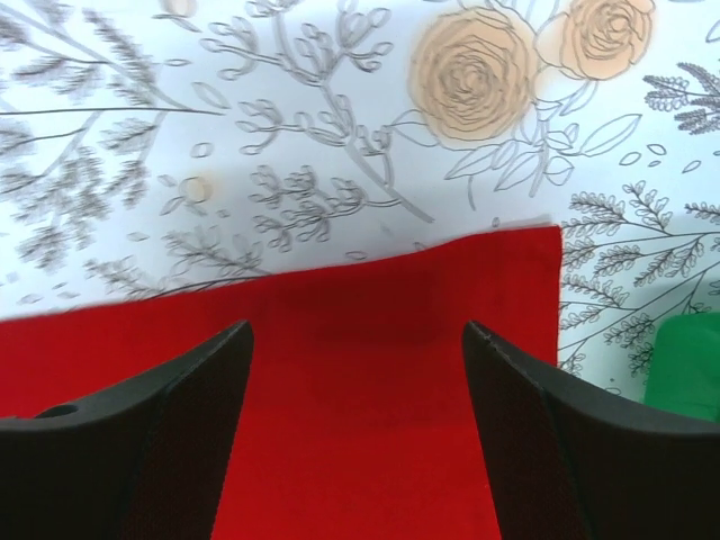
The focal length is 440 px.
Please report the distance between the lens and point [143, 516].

~0.077 m

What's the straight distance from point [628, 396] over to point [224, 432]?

~0.160 m

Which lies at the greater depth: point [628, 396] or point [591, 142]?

Point [628, 396]

